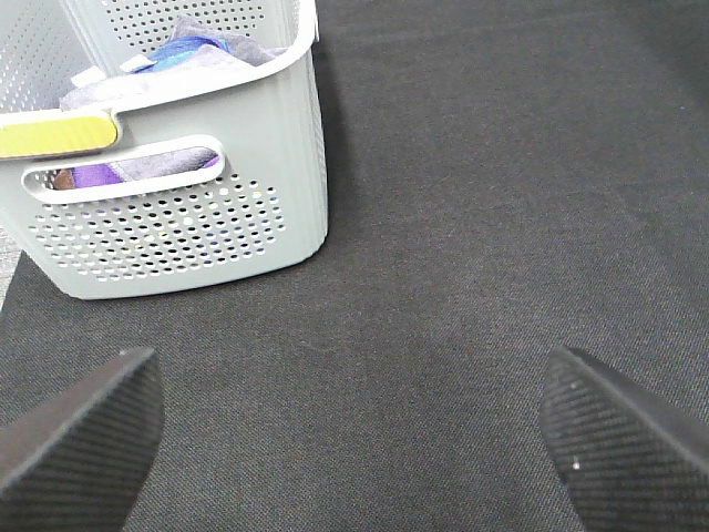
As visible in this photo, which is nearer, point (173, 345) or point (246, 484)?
point (246, 484)

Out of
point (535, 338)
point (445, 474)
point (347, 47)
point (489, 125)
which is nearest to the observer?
point (445, 474)

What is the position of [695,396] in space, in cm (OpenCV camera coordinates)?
(21.8, 9.8, 35.1)

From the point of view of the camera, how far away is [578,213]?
0.46 meters

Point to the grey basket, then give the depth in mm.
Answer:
(201, 222), 372 mm

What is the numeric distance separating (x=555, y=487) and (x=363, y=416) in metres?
0.12

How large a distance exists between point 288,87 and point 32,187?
0.17 m

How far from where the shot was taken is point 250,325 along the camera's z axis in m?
0.41

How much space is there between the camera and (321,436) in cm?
35.5

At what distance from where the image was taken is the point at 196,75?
1.523ft

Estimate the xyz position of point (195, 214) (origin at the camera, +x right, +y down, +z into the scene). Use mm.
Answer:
(-105, -18, 365)

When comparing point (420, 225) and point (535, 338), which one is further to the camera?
point (420, 225)

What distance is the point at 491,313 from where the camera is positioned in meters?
0.40

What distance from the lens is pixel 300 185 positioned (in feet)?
1.23

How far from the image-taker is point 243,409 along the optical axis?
1.221 feet

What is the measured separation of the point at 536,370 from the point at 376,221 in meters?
0.18

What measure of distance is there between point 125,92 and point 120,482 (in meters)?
0.41

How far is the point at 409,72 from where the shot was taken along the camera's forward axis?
0.61m
